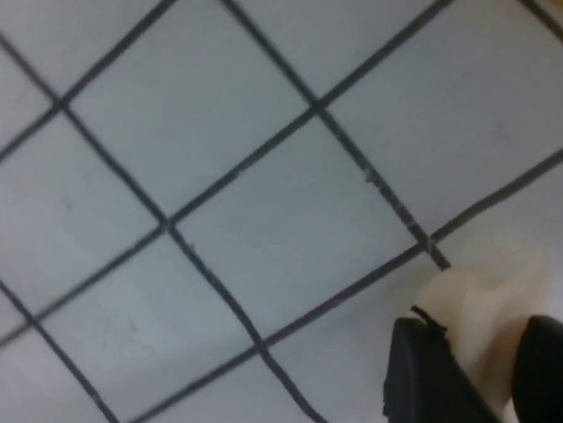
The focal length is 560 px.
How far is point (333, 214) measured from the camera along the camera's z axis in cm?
13.6

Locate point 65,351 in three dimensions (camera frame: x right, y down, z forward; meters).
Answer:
(-0.058, 0.037, 0.148)

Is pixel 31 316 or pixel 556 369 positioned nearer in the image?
pixel 556 369

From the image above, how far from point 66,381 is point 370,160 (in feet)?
0.326

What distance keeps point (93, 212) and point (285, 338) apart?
0.058 meters

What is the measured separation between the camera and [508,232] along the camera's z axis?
5.21 inches

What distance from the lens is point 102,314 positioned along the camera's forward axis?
14.4cm

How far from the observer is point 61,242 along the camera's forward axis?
14.1cm

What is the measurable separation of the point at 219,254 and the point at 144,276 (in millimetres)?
20

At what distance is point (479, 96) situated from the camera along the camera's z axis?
126 millimetres

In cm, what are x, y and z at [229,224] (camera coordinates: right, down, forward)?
(-1.3, 0.3, 13.7)

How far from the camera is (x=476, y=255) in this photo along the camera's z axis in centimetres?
13.3

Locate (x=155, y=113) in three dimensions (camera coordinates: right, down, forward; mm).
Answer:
(-30, -23, 133)

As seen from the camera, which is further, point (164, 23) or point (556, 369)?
point (164, 23)

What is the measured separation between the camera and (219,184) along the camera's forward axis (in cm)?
13.5

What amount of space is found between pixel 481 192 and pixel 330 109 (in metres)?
0.039

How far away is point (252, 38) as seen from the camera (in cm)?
12.7

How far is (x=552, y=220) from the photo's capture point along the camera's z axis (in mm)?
131

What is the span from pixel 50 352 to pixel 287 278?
68 millimetres

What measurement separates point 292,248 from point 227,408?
47 mm

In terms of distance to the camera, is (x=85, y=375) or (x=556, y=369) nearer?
(x=556, y=369)
